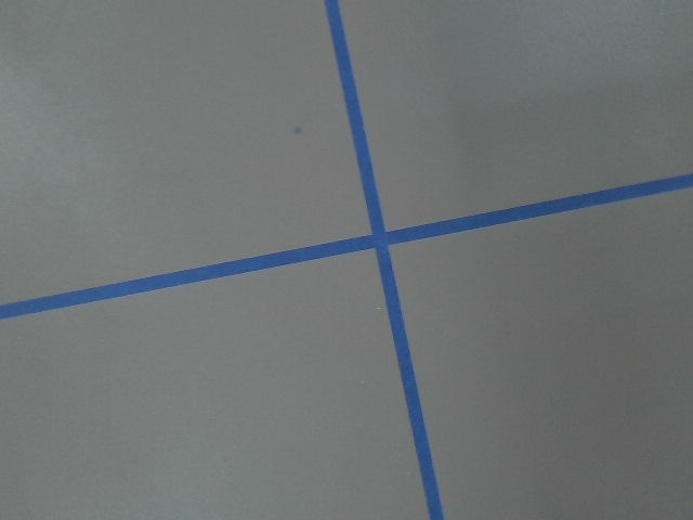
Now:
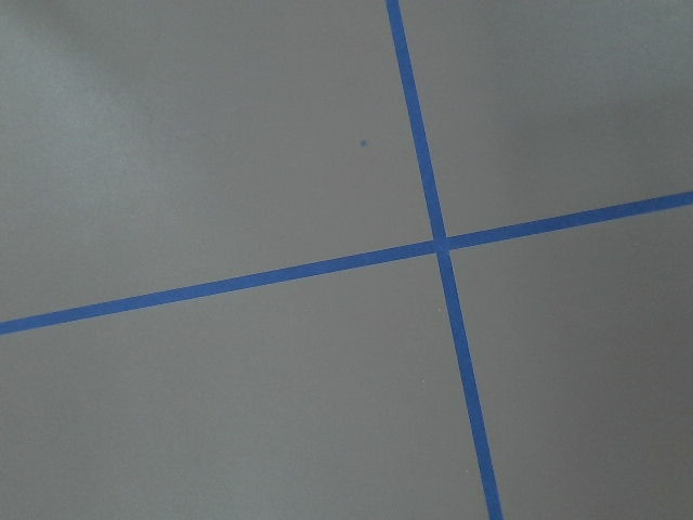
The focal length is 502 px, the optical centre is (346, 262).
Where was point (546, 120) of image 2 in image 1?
[487, 110]
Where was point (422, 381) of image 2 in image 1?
[361, 383]
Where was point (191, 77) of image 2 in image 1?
[105, 53]
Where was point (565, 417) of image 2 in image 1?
[505, 415]
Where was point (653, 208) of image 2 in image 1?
[592, 202]
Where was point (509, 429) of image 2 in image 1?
[449, 429]
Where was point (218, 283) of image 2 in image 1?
[139, 282]
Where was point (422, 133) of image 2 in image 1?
[360, 121]
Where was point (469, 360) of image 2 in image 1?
[409, 359]
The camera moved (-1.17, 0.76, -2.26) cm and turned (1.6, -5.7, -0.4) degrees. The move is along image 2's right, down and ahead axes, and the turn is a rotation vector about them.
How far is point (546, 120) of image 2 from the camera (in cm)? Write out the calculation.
Same point in image 1: (487, 110)
Lens distortion: small
With the camera's turn undone = (487, 110) rotated by (-1.6, 5.7, 0.4) degrees = (542, 122)
Parallax in x = 542 - 546 = -4 px, too small to triangulate
Depth ≈ 38.9 cm
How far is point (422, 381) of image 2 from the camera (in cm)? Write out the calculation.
Same point in image 1: (361, 383)
Lens distortion: small
With the camera's turn undone = (361, 383) rotated by (-1.6, 5.7, 0.4) degrees = (411, 399)
Parallax in y = 399 - 381 = 18 px
Pixels from centre = 399 - 262 = 137 px
Depth = (focal length × move down - pixels from centre × move ahead) / parallax = (502 × 0.76 - 137 × (-2.26)) / 18 = (381.52 - (-309.62)) / 18 = 691.14 / 18 = 38.4 cm
